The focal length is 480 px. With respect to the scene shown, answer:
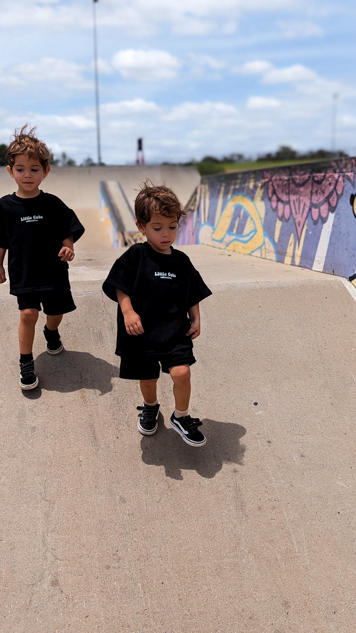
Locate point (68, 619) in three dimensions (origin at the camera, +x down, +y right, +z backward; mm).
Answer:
(1279, -464, -2041)

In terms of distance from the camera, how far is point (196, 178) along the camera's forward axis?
2414cm

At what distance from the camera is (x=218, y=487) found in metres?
2.57

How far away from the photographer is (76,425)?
2.88 m

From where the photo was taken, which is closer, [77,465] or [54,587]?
[54,587]

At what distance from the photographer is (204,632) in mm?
2018

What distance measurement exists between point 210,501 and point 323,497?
601 millimetres

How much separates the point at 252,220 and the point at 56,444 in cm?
475

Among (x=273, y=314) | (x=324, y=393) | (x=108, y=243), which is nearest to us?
(x=324, y=393)

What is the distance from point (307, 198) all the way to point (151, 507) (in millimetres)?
3841

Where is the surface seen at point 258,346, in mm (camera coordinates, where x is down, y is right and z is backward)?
(224, 591, -3559)

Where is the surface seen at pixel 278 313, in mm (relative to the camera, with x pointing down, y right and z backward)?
(-23, 805, -3875)

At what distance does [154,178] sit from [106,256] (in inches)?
674

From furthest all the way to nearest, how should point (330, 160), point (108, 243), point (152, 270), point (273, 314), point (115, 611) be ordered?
point (108, 243) → point (330, 160) → point (273, 314) → point (152, 270) → point (115, 611)

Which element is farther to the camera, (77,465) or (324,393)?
(324,393)

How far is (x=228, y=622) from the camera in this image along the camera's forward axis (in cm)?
205

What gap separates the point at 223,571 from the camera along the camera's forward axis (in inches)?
87.2

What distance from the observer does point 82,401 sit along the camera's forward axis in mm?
3047

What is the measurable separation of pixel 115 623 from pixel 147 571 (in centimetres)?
24

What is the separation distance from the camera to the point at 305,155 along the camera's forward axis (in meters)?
43.0

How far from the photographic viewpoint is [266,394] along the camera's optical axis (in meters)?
3.17

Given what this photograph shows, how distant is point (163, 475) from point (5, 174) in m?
18.5
